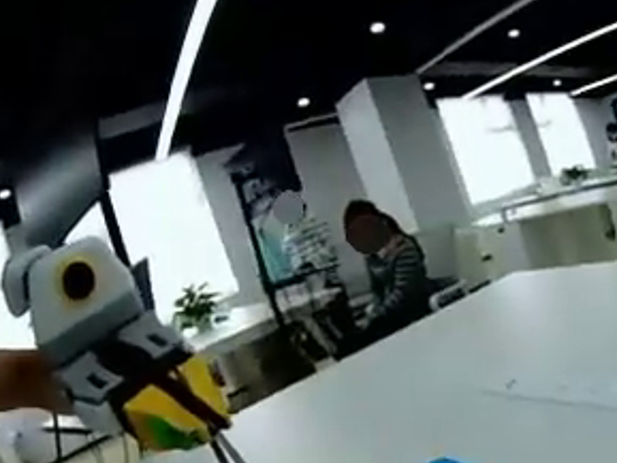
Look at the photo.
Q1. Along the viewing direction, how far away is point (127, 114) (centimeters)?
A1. Approximately 374.7 centimeters.

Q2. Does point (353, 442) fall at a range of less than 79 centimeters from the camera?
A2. yep

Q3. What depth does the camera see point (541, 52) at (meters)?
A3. The depth is 4.770 meters.

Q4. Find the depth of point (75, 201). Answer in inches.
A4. 35.1 inches or so.

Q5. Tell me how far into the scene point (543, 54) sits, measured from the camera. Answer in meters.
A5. That's 4.767 meters.

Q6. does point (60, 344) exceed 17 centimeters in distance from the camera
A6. yep

